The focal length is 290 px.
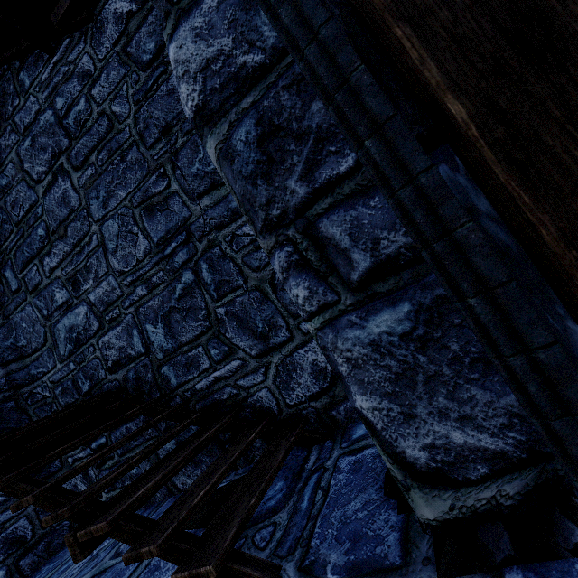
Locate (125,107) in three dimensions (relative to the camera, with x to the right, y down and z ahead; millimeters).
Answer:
(-2145, -2381, 3781)

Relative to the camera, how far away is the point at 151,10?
11.6 feet

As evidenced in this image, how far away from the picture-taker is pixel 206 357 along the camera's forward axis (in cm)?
357

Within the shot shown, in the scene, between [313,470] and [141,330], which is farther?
[141,330]

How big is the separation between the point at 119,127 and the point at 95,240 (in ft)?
5.15

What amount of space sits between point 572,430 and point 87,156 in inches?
212

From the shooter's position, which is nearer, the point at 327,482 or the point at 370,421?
the point at 370,421

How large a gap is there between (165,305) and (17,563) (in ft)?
13.8

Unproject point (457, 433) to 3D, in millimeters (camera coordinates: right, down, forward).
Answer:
(689, 589, 1182)

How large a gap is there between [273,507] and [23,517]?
461 centimetres

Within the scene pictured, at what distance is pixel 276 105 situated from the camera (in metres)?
1.37

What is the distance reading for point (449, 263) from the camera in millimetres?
810

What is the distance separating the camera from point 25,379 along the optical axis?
16.1 ft

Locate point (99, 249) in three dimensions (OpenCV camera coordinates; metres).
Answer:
(-2.69, -0.56, 4.11)

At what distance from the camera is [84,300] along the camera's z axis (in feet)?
14.1

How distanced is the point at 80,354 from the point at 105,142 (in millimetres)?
3105

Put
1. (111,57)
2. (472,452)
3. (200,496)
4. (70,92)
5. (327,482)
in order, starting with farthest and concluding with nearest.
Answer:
(70,92), (111,57), (327,482), (200,496), (472,452)

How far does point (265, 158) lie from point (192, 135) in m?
2.58

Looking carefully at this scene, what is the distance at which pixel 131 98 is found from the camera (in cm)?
373

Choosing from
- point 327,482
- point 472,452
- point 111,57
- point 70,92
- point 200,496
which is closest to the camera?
point 472,452

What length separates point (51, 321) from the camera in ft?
15.1

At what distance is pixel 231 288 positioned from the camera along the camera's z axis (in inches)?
133

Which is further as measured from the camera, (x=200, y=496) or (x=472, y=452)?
(x=200, y=496)
